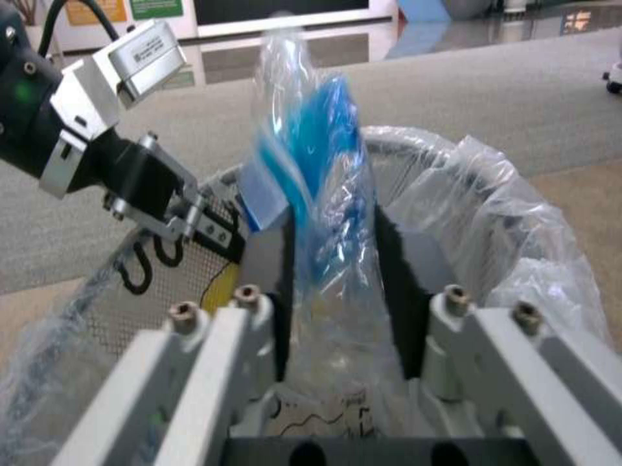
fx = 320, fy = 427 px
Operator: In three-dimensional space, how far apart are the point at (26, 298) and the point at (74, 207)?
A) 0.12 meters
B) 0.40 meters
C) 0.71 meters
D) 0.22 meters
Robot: B
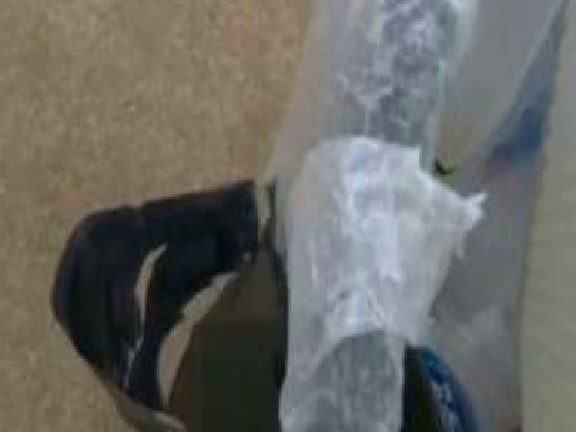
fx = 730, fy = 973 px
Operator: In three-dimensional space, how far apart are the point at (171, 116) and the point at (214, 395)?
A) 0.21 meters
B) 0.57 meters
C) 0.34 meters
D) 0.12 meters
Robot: C
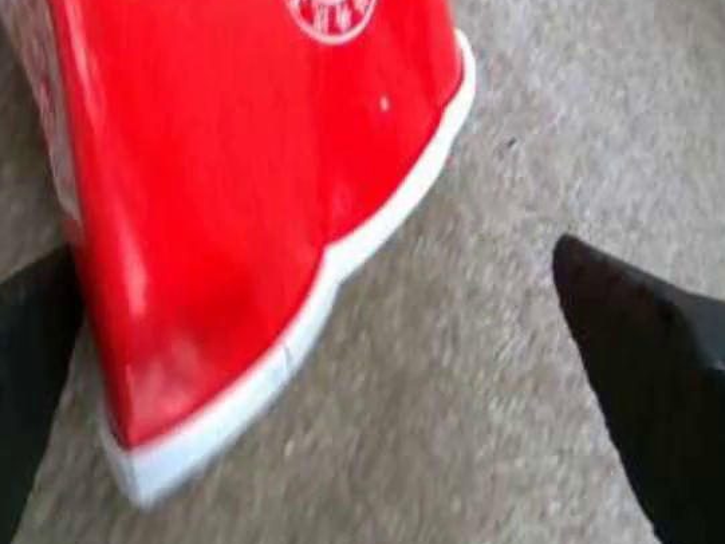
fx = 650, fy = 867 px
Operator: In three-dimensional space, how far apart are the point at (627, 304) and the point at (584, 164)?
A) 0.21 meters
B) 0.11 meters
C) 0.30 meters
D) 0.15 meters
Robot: D
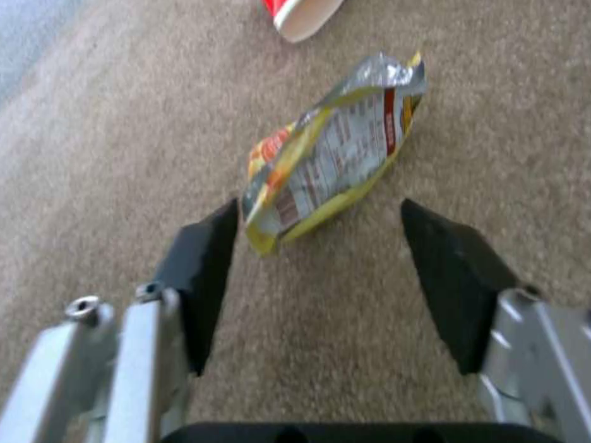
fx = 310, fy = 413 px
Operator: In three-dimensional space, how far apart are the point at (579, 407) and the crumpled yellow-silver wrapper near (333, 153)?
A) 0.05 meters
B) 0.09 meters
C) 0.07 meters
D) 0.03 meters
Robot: B
